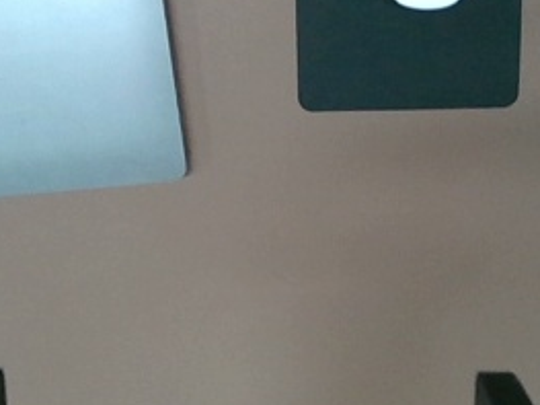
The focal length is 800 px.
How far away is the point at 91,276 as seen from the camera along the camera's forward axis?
652mm

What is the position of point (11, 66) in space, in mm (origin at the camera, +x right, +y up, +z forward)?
(-192, 101, 587)

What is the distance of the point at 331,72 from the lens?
586 mm

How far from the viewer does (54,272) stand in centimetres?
65.1

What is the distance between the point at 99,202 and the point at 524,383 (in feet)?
1.235

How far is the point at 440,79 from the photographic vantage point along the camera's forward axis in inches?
23.01

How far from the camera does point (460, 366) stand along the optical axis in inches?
26.28

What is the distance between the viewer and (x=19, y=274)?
65.3cm

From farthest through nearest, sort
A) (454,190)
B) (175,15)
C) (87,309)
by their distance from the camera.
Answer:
(87,309) > (454,190) > (175,15)

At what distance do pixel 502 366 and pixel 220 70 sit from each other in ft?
1.095

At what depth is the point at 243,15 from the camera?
574mm

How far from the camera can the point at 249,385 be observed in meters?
0.680

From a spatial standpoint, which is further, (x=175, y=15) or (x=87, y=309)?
(x=87, y=309)

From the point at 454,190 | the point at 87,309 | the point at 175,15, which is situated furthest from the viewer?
the point at 87,309

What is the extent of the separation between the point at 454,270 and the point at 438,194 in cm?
6.6

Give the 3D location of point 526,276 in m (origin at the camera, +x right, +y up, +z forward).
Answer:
(0.204, -0.058, 0.637)

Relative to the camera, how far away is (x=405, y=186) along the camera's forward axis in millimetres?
615

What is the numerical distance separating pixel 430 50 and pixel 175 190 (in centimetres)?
22.1

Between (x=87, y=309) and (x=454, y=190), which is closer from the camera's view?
(x=454, y=190)

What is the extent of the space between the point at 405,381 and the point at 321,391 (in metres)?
0.070

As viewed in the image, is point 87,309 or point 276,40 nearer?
point 276,40

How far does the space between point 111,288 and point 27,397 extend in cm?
12.6

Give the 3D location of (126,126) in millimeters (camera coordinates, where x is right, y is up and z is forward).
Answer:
(-108, 58, 599)
